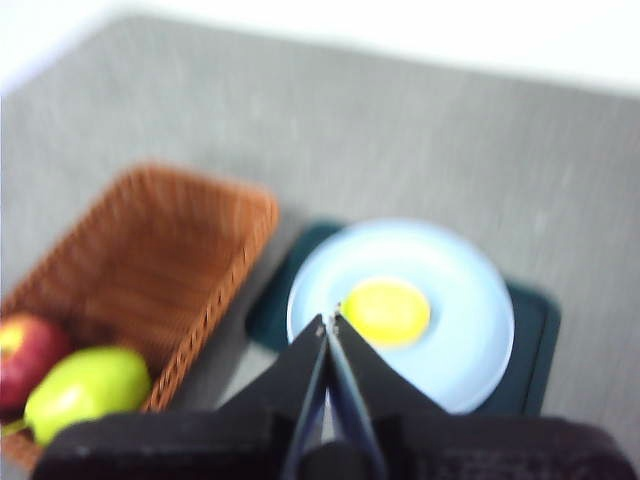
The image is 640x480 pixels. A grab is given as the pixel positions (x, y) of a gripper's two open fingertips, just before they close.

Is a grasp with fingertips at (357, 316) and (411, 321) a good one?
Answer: No

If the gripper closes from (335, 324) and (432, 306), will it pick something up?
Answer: Yes

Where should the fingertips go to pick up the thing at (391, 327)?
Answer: [[339, 303], [433, 331]]

